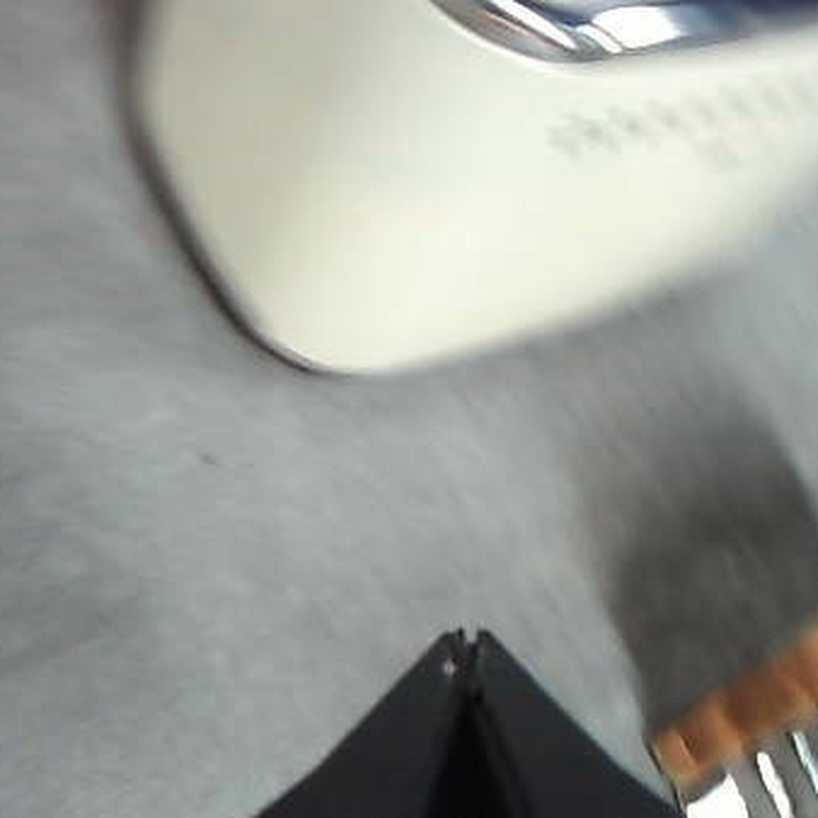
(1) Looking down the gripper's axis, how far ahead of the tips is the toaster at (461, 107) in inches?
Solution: Approx. 6.1 inches
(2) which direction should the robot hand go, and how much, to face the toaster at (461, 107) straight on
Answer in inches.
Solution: 0.1 inches to the left and 2.2 inches up
